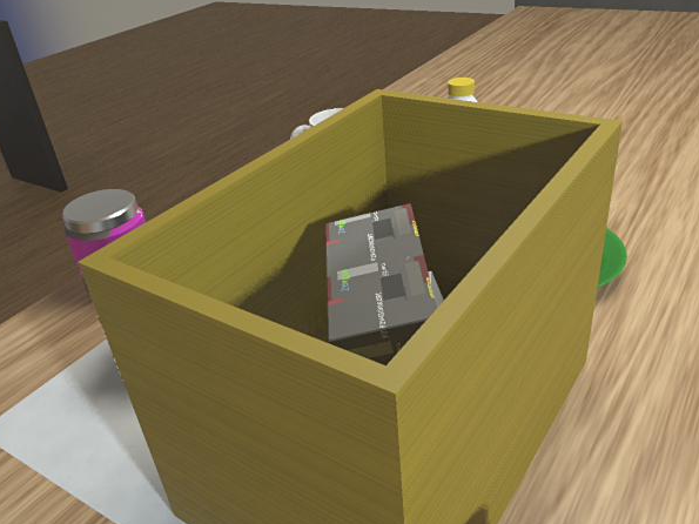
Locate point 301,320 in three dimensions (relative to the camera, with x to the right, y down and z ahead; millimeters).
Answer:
(-39, 47, 516)

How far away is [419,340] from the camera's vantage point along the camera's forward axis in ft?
0.87

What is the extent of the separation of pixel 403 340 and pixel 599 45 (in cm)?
120.9

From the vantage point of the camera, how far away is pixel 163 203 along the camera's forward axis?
2.62m

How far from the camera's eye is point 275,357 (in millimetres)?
277

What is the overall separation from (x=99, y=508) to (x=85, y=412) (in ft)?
0.36

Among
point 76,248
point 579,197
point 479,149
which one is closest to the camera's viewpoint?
point 579,197

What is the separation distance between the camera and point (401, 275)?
0.39m

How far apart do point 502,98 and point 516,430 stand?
0.84 metres

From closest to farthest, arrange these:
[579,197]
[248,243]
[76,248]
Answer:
1. [579,197]
2. [248,243]
3. [76,248]

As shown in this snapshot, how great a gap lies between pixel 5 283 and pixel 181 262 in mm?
2118

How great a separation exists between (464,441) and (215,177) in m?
2.59

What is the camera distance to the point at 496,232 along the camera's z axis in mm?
532

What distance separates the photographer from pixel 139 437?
0.53 meters

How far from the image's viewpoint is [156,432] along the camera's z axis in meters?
0.40

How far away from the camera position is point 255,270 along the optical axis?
452 millimetres

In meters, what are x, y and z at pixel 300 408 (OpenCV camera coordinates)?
(-0.022, 0.066, 0.286)

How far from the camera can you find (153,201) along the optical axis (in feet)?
8.70

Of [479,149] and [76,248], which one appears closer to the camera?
[479,149]

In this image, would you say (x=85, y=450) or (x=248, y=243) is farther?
(x=85, y=450)

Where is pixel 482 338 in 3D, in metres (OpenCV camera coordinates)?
(0.064, 0.037, 0.309)

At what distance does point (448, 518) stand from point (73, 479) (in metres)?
0.32

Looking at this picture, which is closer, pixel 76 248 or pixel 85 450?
pixel 85 450
